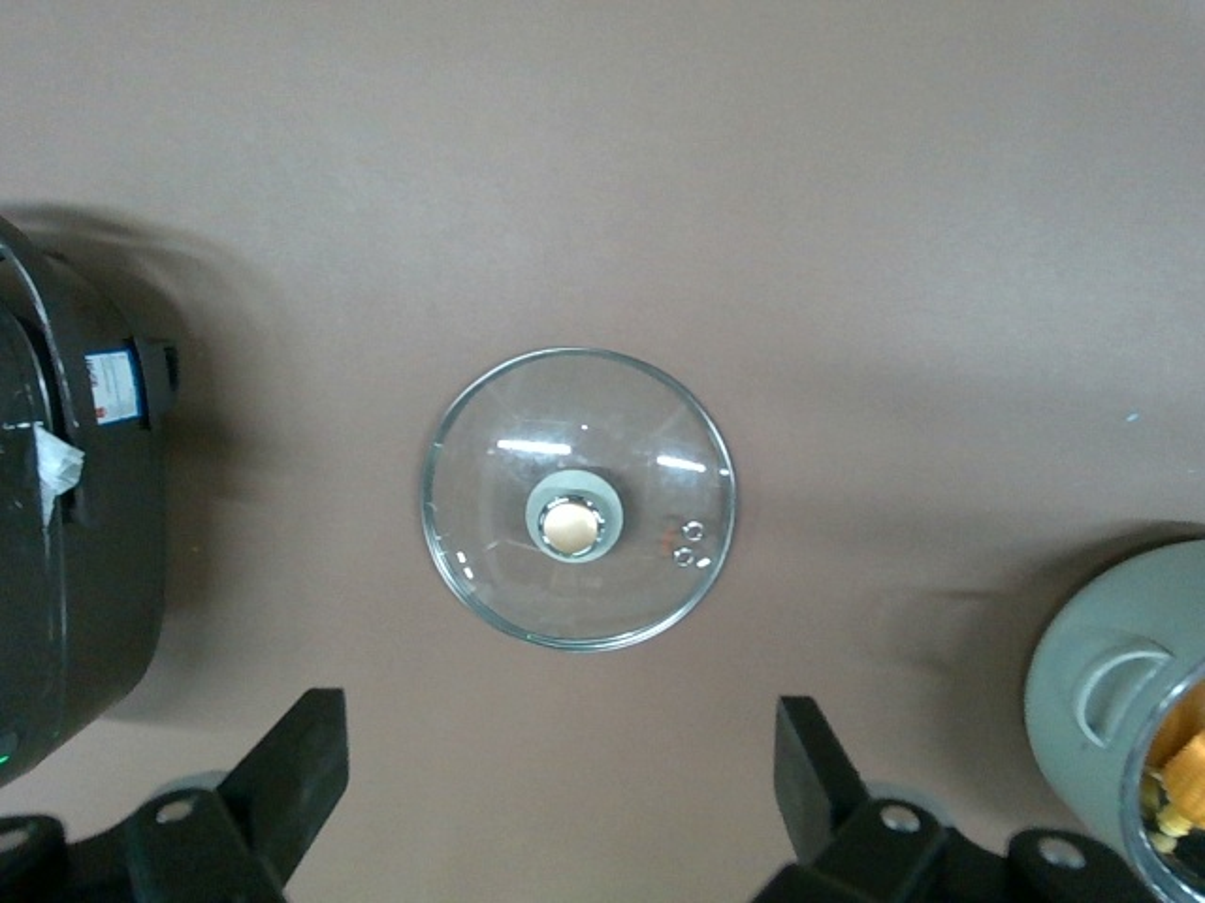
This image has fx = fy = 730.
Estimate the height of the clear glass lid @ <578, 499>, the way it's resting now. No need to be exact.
I'd say 6 cm.

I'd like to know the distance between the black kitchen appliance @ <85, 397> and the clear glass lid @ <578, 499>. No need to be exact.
Just about 31 cm.

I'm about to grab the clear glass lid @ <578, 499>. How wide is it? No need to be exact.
The clear glass lid @ <578, 499>: about 24 cm.

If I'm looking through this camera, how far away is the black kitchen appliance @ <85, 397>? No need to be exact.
Looks like 43 cm.

